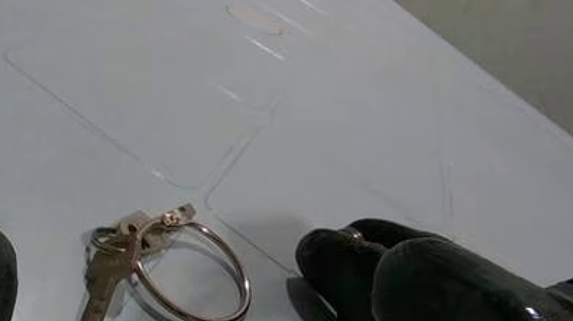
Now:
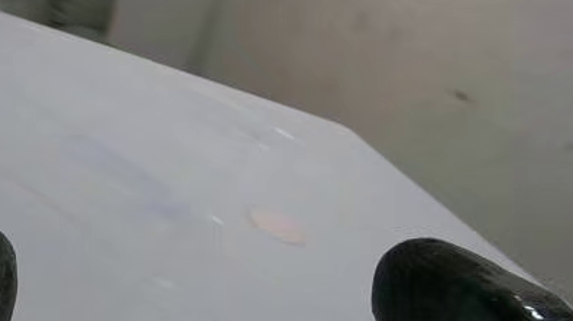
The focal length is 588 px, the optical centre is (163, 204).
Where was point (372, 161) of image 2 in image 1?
[383, 4]
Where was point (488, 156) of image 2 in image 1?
[512, 7]
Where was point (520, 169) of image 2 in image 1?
[544, 17]
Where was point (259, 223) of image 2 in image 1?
[240, 16]
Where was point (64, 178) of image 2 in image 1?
out of view
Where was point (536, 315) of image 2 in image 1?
on the gripper
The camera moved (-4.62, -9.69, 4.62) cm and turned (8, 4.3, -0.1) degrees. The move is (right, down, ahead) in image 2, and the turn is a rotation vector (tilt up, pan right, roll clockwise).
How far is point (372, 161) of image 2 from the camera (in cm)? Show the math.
In image 1: (383, 4)
Lens distortion: small
Without the rotation = (383, 4) rotated by (-8, -4.3, 0.1) degrees = (327, 96)
Shift in y = 96 - 161 = -65 px
Pixels from centre = 96 - 204 = -108 px
Depth = (focal length * move down - pixels from centre * move ahead) / shift = (588 * (-9.69) - (-108) * 4.62) / (-65) = (-5697.72 - (-498.96)) / (-65) = -5198.76 / (-65) = 80.0 cm
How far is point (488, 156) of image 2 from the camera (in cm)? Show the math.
In image 1: (512, 7)
Lens distortion: small
Without the rotation = (512, 7) rotated by (-8, -4.3, 0.1) degrees = (444, 101)
Shift in y = 101 - 156 = -55 px
Pixels from centre = 101 - 204 = -103 px
Depth = (focal length * move down - pixels from centre * move ahead) / shift = (588 * (-9.69) - (-103) * 4.62) / (-55) = (-5697.72 - (-475.86)) / (-55) = -5221.86 / (-55) = 94.9 cm
